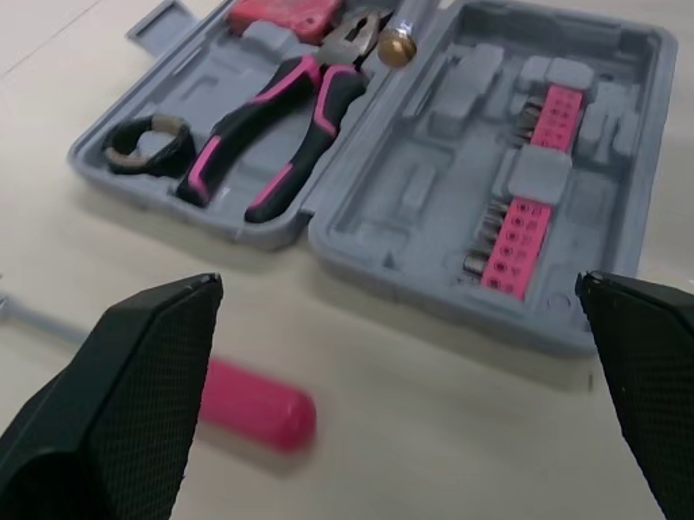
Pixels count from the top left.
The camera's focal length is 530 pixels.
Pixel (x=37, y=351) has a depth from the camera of 0.211 m.
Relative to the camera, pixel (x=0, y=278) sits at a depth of 0.232 m.
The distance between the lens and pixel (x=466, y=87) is 0.249 m.
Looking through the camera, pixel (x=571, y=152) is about 0.232 m away.
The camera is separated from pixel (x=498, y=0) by 0.278 m.
